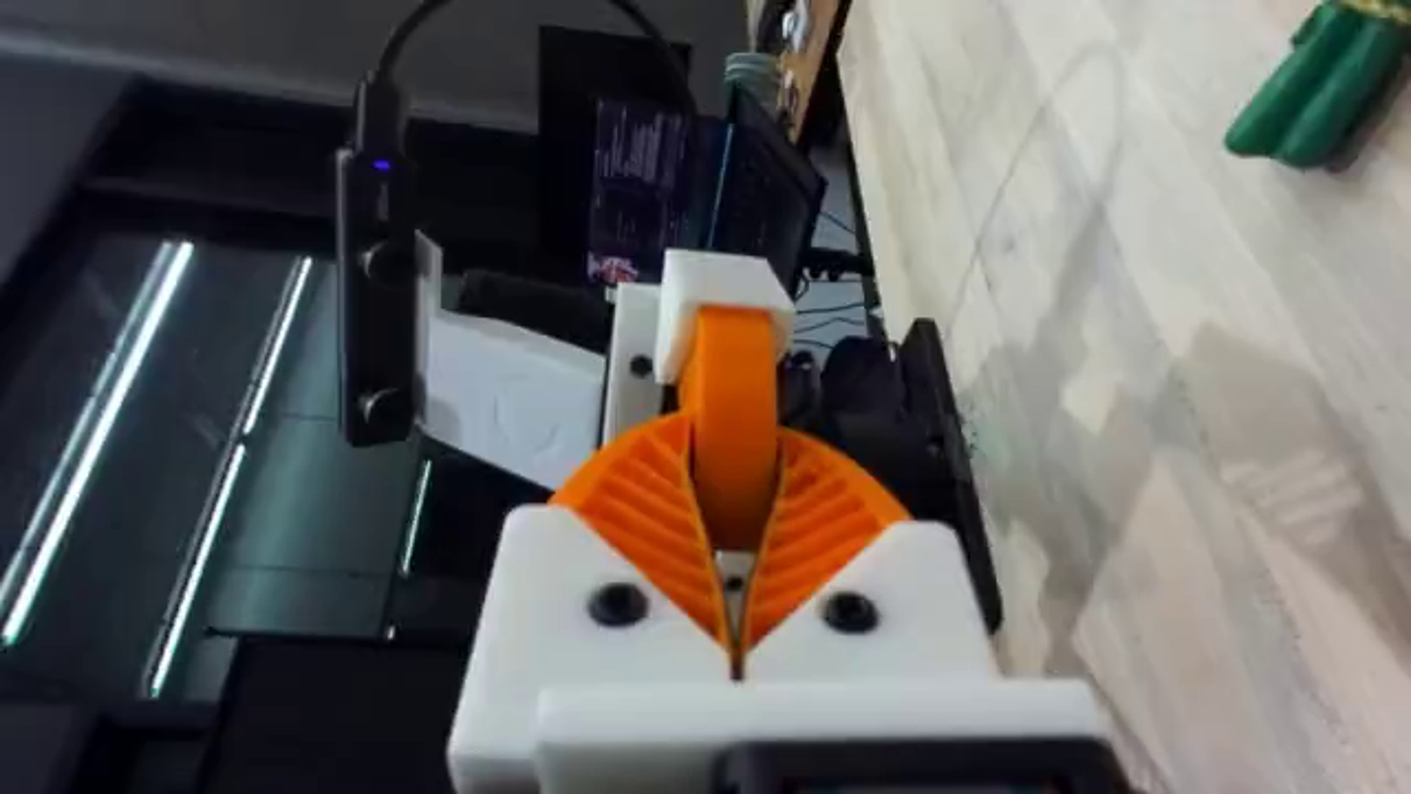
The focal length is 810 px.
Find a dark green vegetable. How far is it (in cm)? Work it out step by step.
Position in the image: (1323, 89)
Edge pixels: (1287, 53), (1372, 113)
Size in pixels = √((1372 − 1287)² + (113 − 53)²) = 104 px
Physical size ≈ 2.8 cm
Depth = focal length × physical size ÷ size in pixels = 810 × 2.8 ÷ 104 = 21.8 cm
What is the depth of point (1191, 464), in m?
0.27
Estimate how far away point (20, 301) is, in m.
2.71
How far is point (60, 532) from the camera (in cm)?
249.8
